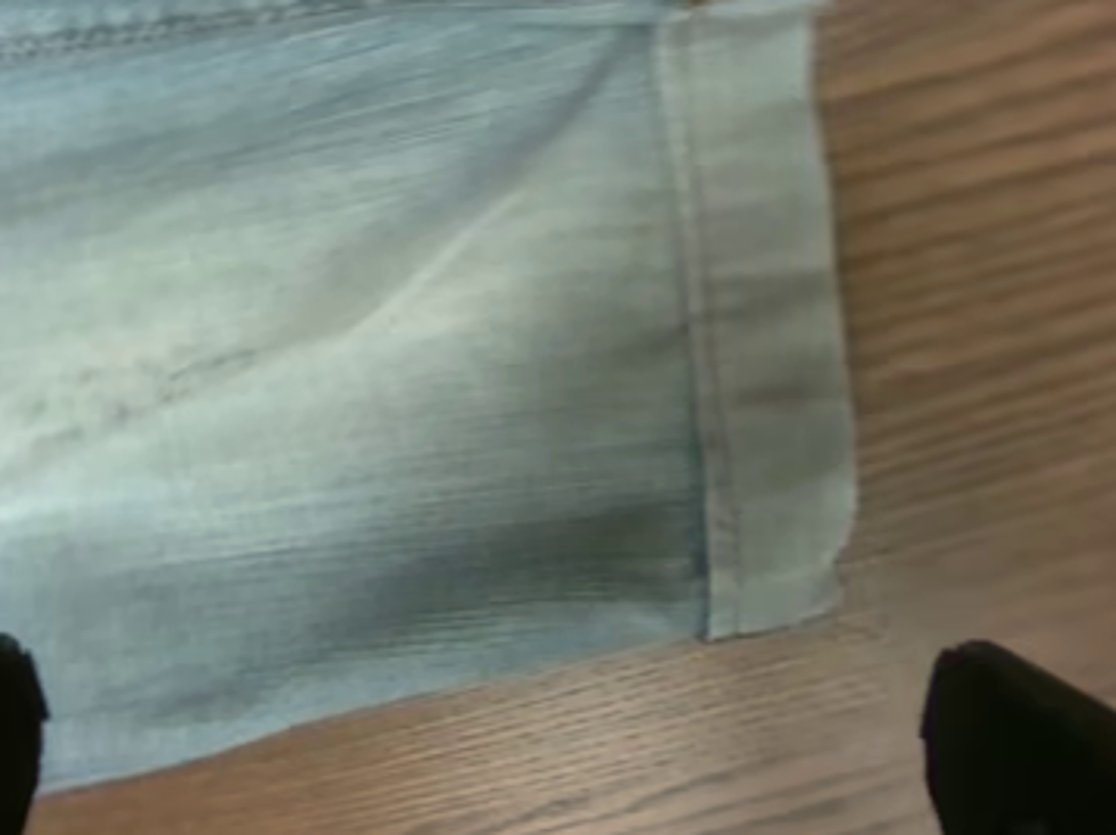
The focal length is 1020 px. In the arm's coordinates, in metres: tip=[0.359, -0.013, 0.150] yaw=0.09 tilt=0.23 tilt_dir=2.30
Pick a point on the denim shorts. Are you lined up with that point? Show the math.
Denim shorts: pixel (166, 285)
Going straight down, the gripper lands at: (575, 311)
Gap right in the picture: about -0.102 m
Gap up in the picture: about 0.004 m
Picture right, in the arm's axes = (cos(yaw), sin(yaw)) = (cos(0.09), sin(0.09)) = (0.996, 0.090)
Picture up, in the arm's axes = (-sin(yaw), cos(yaw)) = (-0.090, 0.996)
Move = gap right * picture right + gap up * picture up = -0.102 * (0.996, 0.090) + 0.004 * (-0.090, 0.996) = (-0.102, -0.005) m
New position = tip + move = (0.359, -0.013) + (-0.102, -0.005) = (0.257, -0.018) m
Distance to move = sqrt((-0.102)^2 + (-0.005)^2) = 0.102 m
Lined up (within 0.02 m)? 0.102 >= 0.02, so no
